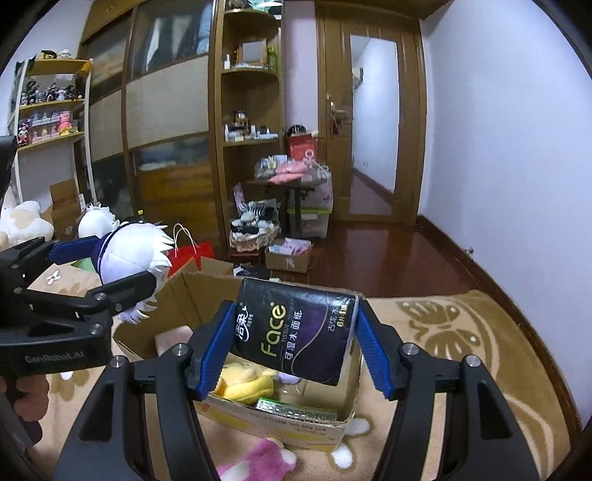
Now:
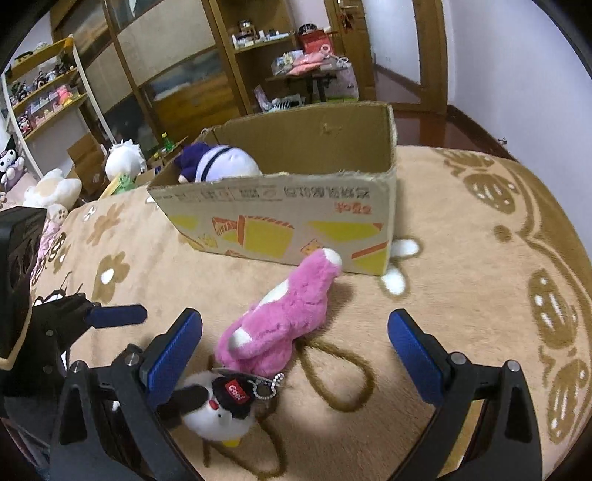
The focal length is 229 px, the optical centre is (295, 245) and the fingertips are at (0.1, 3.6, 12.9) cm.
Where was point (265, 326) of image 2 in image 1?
out of view
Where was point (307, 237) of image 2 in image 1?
[267, 430]
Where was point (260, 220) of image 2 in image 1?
[224, 412]
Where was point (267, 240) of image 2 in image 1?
[229, 420]
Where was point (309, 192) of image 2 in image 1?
[273, 420]
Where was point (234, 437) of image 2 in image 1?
out of view
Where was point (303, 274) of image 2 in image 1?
[264, 467]
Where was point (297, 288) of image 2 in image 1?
[258, 477]
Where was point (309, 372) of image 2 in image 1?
out of view
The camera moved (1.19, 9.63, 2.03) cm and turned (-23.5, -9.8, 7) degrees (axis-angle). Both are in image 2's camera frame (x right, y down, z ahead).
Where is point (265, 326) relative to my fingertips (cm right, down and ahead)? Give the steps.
Match in image 1: out of view, so can't triangulate
Depth by eye ~ 13.5 cm
Right of the camera ~ -1.8 cm
Down from the camera ~ 5.0 cm
Offset = (right, down, depth) - fingertips = (-1.8, 5.0, 13.5) - (0.1, 3.6, 12.9) = (-1.9, 1.4, 0.6) cm
Is that point where the fingertips would close? maybe
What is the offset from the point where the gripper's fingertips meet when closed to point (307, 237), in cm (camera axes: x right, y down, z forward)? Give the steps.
Match in image 1: (267, 430)
Lens distortion: too large to triangulate
Depth by eye ~ 18.5 cm
Right of the camera = (x - centre x) * depth / focal length = (307 - 295) * 18.5 / 229 = 1.0 cm
Down from the camera = (y - centre y) * depth / focal length = (237 - 245) * 18.5 / 229 = -0.6 cm
Offset = (right, down, depth) - fingertips = (1.0, -0.6, 18.5) - (0.1, 3.6, 12.9) = (0.9, -4.2, 5.6) cm
Is that point where the fingertips would close? no
